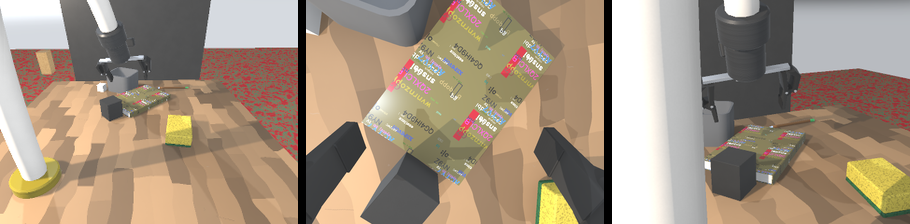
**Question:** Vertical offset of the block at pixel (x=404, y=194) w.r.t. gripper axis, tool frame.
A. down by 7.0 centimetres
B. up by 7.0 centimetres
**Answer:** A

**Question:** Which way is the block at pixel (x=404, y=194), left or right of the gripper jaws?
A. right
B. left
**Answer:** B

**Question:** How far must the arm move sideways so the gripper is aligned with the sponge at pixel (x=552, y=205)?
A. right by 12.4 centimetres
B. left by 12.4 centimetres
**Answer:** A

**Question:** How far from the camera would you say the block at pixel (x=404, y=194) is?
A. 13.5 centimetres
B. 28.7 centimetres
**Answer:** A

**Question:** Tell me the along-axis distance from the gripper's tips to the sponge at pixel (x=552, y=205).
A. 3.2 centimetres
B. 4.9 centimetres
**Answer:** A

